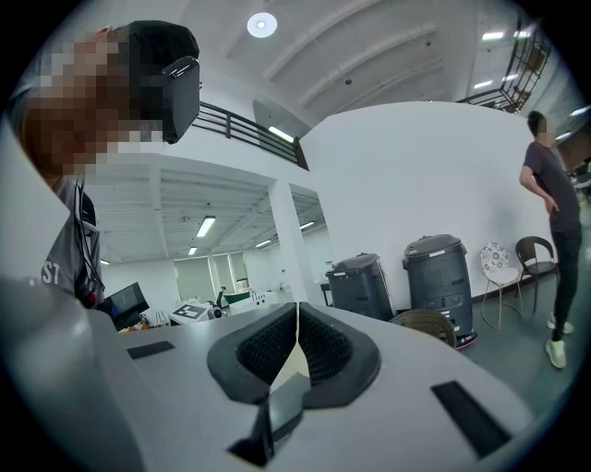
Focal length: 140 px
**Please determine how far apart the spot at (235, 264) and the spot at (405, 309) are. I need it in cm.**
Around 573 centimeters, point to point.

**how much deeper in the frame is the spot at (235, 264) than the spot at (397, 194)
I need it in cm.**
Roughly 392 centimeters farther from the camera.

**How far does the camera sit from the spot at (238, 302)? I need it in cm.**
Its depth is about 402 centimeters.

**Which object, the spot at (266, 238) or the spot at (405, 309), has more distance to the camera?**
the spot at (266, 238)

